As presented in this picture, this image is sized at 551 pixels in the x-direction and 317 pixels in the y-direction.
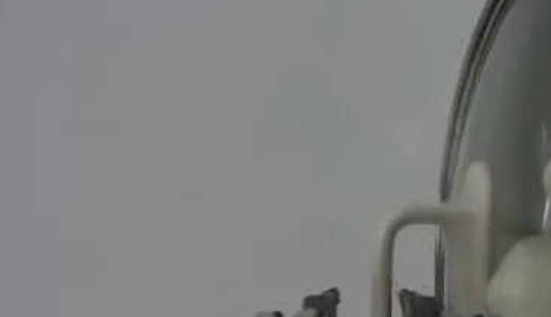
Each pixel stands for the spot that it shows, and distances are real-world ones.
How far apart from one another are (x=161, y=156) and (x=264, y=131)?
109 millimetres

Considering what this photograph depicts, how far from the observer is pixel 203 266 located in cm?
54.1

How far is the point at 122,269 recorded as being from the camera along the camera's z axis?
1.799 ft

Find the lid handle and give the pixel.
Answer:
[468, 251]

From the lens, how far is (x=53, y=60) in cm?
53.9

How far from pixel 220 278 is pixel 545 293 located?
35.5cm

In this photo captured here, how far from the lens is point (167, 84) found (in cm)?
52.9

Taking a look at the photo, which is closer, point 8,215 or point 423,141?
point 423,141

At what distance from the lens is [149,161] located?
0.537 m

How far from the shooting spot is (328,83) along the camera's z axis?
51.0 centimetres

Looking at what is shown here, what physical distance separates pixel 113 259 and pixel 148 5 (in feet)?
0.866

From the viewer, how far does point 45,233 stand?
55.0cm

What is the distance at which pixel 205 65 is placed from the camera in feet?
1.718

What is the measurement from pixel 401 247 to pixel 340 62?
0.677ft

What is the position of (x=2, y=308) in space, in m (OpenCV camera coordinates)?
(-0.283, 0.158, 0.557)

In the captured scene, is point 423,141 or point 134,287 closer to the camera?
point 423,141

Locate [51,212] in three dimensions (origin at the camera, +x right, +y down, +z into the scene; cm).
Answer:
(-22.7, 5.7, 54.8)
